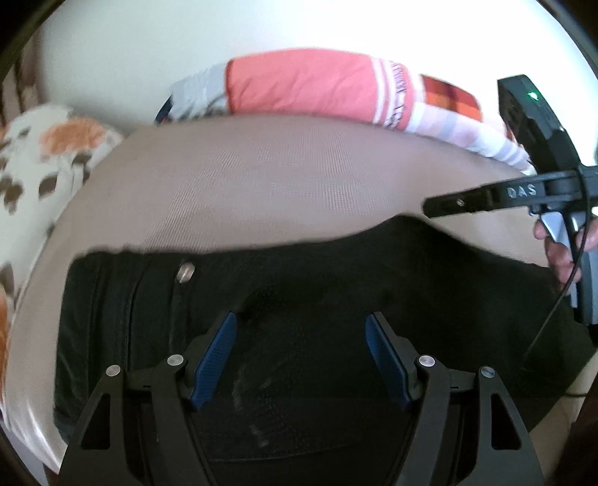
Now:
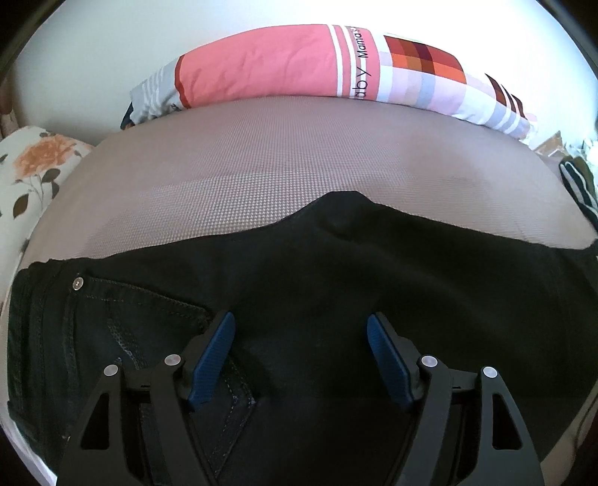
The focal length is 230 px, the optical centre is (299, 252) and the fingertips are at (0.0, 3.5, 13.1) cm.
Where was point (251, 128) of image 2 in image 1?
[295, 143]
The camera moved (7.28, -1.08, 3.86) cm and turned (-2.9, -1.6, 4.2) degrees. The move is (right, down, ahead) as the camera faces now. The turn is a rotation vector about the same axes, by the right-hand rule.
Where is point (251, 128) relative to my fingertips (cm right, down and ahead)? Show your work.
Same point in image 1: (295, 143)
Lens distortion: too large to triangulate
Depth ≈ 27.0 cm
Right of the camera ≈ -6.4 cm
Down from the camera ≈ -16.5 cm
From the fingertips = (right, down, depth) − fingertips = (-6.4, -16.5, 27.0) − (0.0, 3.5, 13.1) = (-6.4, -20.0, 13.9) cm
Would the fingertips close on that exact spot? no
